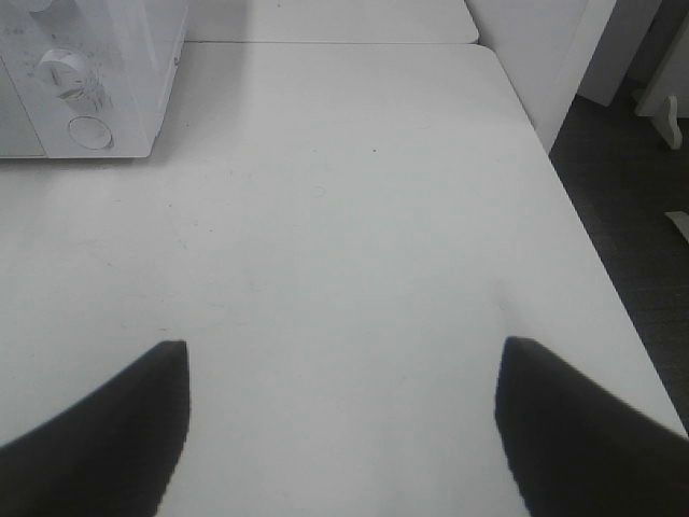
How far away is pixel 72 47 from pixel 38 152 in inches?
4.83

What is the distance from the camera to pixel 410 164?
549 mm

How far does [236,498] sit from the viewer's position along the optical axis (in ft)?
1.087

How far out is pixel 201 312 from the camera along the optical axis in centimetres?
41.8

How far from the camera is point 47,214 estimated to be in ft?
1.573

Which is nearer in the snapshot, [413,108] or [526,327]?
[526,327]

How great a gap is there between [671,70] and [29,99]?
6.093ft

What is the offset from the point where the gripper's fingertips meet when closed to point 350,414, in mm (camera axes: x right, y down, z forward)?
(4, 89, 248)

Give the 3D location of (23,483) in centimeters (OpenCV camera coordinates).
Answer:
(-3.9, 3.0, 6.6)

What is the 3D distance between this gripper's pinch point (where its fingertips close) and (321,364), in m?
0.279

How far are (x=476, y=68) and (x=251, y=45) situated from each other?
0.937 ft

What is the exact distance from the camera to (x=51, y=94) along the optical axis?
452 millimetres

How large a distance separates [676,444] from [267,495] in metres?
0.302

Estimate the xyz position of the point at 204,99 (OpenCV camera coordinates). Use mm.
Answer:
(-158, -155, 605)

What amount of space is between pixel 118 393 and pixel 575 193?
1649 millimetres

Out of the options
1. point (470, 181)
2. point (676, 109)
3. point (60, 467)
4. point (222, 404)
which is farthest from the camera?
point (676, 109)

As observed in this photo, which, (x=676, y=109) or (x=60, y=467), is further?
(x=676, y=109)

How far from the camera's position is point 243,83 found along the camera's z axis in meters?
0.630

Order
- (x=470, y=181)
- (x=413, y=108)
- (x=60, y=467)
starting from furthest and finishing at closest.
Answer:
(x=413, y=108) > (x=470, y=181) > (x=60, y=467)

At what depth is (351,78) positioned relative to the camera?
649mm

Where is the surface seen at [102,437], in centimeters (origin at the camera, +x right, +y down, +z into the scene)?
(-3.5, 2.9, 7.9)

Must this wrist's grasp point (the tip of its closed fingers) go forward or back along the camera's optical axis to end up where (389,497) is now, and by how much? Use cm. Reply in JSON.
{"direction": "forward", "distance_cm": 21.4}

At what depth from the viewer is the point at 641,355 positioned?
0.413m

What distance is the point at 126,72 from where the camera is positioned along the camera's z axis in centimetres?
44.4

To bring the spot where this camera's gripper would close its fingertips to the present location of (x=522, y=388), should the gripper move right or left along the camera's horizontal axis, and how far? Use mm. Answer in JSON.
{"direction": "right", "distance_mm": 35}

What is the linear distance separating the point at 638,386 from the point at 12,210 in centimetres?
53.2
